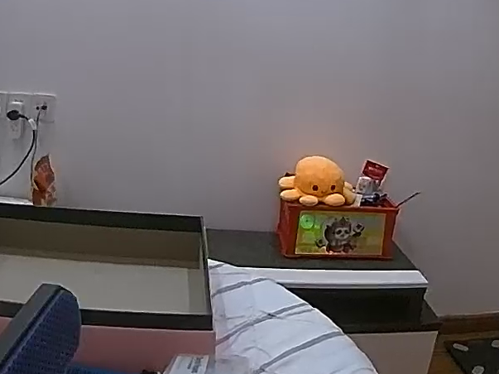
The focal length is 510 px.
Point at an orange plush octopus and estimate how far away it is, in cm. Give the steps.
Location: (314, 182)
Opposite edges: (280, 181), (345, 181)
Size in pixels = 345 − 280 = 65 px
True size ≈ 18.9 cm
Depth = focal length × true size ÷ size in pixels = 510 × 18.9 ÷ 65 = 148.3 cm
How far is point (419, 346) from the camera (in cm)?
132.8
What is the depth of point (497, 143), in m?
1.681
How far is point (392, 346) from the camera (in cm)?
131.4
